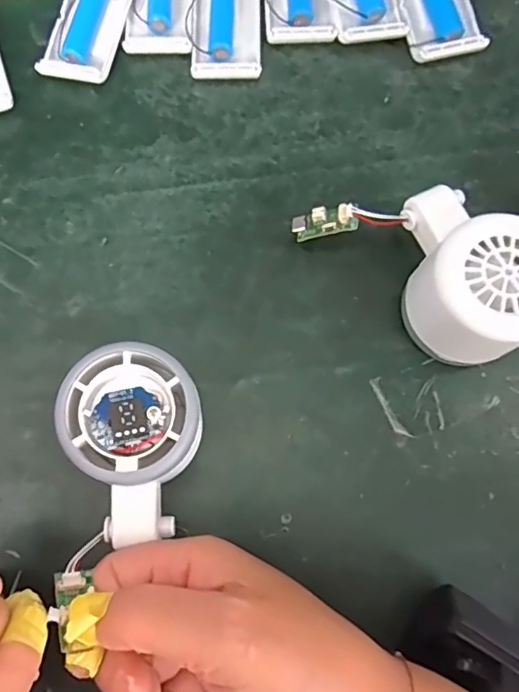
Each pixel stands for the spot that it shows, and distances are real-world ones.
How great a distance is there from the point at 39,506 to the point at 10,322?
9.6 cm

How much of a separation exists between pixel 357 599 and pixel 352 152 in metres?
0.234

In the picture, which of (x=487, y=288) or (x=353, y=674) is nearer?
(x=353, y=674)

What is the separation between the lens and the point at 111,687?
7.30 inches

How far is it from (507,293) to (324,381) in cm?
9.1

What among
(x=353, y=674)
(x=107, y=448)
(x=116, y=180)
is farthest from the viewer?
(x=116, y=180)

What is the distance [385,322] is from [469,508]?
0.100 meters

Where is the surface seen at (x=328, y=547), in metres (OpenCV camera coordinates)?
(0.032, 0.096, 0.260)

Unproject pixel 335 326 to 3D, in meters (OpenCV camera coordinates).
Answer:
(0.038, -0.010, 0.288)

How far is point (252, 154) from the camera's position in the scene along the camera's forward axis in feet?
1.017

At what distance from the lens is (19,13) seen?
32.5cm

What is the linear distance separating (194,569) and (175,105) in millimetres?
251

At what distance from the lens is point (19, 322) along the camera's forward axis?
0.276m

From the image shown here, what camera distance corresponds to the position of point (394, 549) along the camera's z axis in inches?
10.29

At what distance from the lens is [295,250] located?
297 millimetres

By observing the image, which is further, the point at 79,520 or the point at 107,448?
the point at 79,520

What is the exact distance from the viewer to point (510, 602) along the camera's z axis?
0.259 m

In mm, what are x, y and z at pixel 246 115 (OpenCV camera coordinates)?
(-8, -131, 316)

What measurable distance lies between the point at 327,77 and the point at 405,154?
6.5cm

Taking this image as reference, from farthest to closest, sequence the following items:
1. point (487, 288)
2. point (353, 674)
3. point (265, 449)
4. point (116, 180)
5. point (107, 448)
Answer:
1. point (116, 180)
2. point (265, 449)
3. point (487, 288)
4. point (107, 448)
5. point (353, 674)

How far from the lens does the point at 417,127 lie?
1.053 feet

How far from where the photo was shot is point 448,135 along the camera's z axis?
12.63 inches
